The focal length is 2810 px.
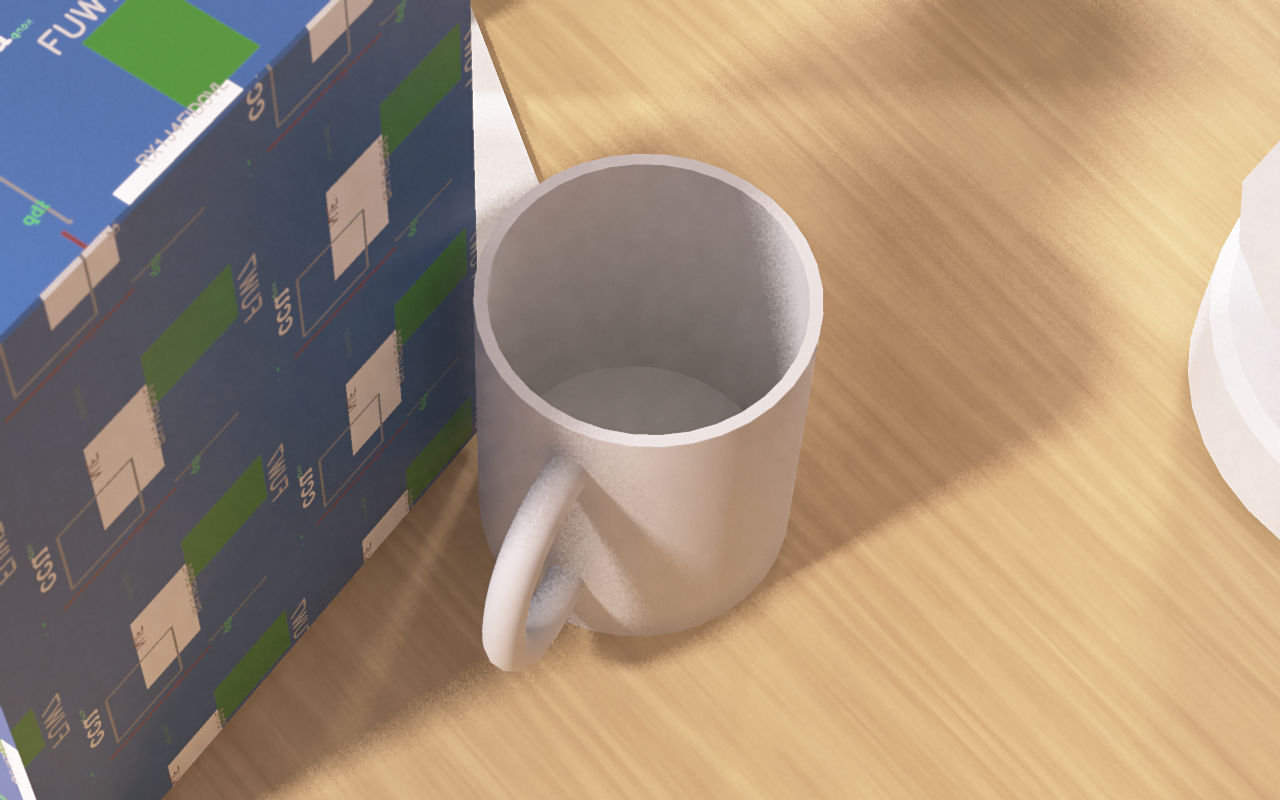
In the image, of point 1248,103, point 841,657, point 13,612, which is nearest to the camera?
point 13,612

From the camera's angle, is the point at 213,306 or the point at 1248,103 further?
the point at 1248,103

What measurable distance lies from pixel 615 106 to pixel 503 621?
202 millimetres

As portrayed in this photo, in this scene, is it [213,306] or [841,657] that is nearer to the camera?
[213,306]

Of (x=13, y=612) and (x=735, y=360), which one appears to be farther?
(x=735, y=360)

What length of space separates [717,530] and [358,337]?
0.099 m

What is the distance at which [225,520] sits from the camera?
0.604 m

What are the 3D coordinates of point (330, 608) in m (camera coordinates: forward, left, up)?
(0.691, 0.076, -0.051)

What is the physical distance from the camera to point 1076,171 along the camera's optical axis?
0.768 meters

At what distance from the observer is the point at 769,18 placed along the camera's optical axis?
0.792 meters

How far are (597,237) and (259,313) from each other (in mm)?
130

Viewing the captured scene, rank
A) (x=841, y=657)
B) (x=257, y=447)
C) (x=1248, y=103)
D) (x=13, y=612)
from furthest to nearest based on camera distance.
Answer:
(x=1248, y=103)
(x=841, y=657)
(x=257, y=447)
(x=13, y=612)

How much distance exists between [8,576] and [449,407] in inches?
7.00

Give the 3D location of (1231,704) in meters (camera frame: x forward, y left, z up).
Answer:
(0.687, -0.145, -0.074)

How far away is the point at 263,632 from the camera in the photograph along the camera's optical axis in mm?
660

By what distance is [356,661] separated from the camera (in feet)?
2.245

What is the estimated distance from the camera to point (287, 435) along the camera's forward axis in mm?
609

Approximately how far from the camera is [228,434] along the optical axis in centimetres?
58.1

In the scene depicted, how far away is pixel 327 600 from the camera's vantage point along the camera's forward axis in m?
0.686

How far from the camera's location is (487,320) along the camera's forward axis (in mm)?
626

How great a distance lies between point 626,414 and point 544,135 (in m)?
0.094

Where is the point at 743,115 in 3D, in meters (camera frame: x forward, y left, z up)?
(0.774, -0.029, 0.078)

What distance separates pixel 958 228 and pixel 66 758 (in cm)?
28.9
